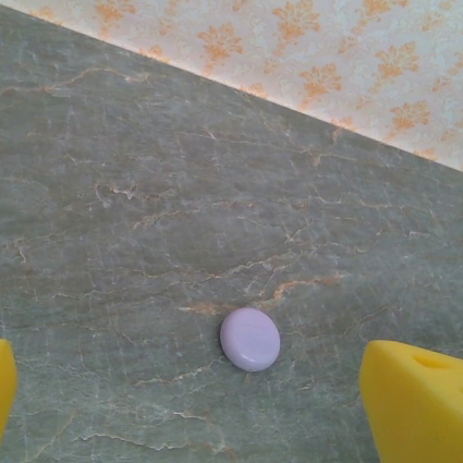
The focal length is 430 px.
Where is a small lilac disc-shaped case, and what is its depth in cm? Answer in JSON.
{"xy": [251, 339], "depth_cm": 33.2}
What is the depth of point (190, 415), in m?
0.303
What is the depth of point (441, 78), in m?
0.545
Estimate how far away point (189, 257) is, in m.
0.379
